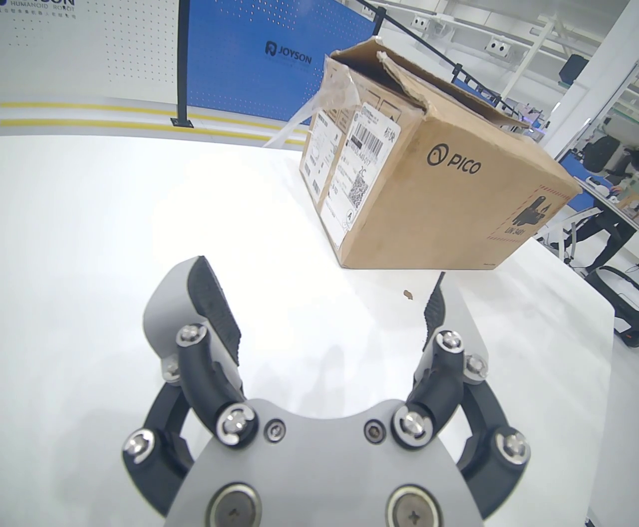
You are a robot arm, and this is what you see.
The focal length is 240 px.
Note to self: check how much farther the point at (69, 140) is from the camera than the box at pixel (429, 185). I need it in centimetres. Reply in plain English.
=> 4.5 cm farther.
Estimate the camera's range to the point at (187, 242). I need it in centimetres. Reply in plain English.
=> About 23.0 cm from the camera.
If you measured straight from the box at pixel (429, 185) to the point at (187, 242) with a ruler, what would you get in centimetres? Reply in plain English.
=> ~23.8 cm
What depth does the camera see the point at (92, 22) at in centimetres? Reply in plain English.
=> Roughly 110.9 cm from the viewpoint.
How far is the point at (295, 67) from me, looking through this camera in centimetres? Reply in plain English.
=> Approximately 185.0 cm.
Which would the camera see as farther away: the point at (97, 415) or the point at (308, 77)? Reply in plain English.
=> Probably the point at (308, 77).
